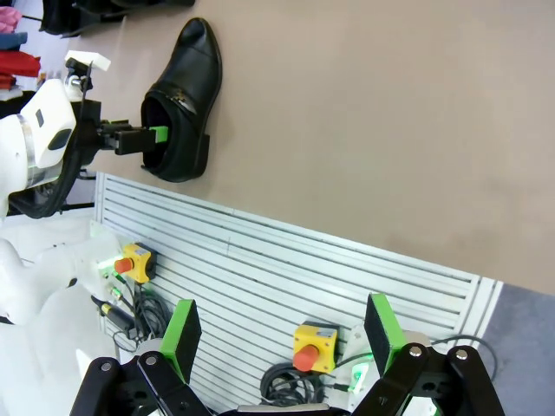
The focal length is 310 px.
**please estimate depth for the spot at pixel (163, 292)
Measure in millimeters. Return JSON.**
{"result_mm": 777}

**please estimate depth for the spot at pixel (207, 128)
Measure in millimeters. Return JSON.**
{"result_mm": 482}

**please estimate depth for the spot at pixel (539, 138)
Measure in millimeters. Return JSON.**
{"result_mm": 276}

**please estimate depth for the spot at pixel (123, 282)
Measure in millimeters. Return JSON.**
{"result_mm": 784}

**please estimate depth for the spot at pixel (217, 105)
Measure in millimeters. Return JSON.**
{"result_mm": 469}

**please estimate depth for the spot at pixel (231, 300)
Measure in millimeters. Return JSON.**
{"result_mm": 674}

